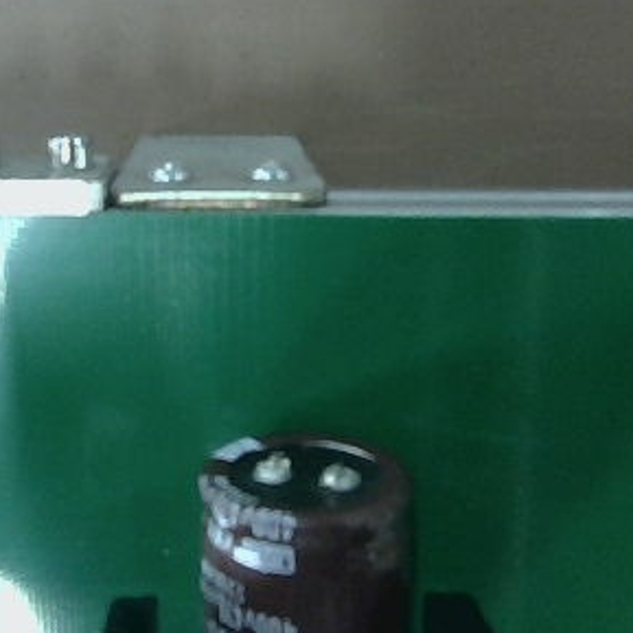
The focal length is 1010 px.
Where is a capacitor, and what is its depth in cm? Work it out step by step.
Location: (307, 544)
Opposite edges: (204, 625), (410, 625)
Size in pixels = 410 - 204 = 206 px
Physical size: about 3.0 cm
Distance from the camera = focal length * physical size / size in pixels = 1010 * 3.0 / 206 = 14.7 cm
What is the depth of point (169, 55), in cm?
21.6
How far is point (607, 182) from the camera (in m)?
0.221
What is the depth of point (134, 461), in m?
0.167
